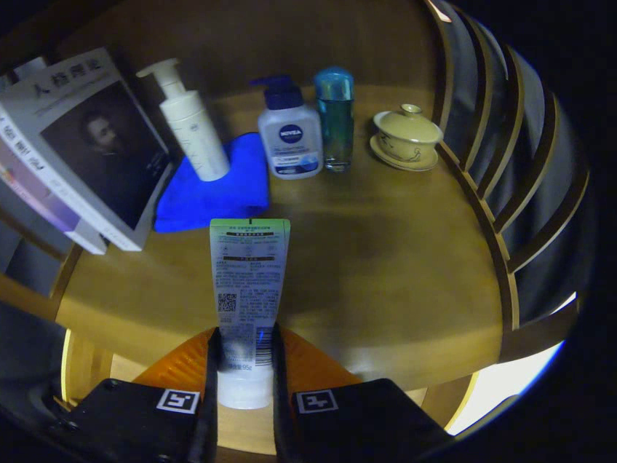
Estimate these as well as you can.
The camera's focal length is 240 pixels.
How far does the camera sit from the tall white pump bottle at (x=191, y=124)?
222 mm
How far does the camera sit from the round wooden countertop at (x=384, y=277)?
198 mm
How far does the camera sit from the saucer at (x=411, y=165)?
262 mm
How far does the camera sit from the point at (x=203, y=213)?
246 mm
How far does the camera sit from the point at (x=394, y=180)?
262 mm
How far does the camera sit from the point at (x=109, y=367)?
146 mm
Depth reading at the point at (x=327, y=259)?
212 mm
